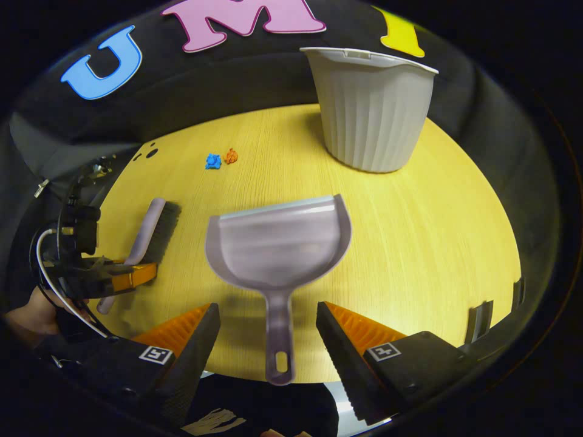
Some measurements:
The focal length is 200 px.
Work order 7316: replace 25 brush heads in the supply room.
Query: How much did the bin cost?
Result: Can't tell from the photo
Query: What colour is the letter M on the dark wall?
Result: Pink
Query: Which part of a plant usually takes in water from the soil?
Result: The roots usually take in water from the soil.
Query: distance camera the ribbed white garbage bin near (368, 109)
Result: About 21.2 centimetres
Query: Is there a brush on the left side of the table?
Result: Yes, a brush is lying on the left side of the table.
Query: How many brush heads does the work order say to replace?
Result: The work order says to replace 25 brush heads.
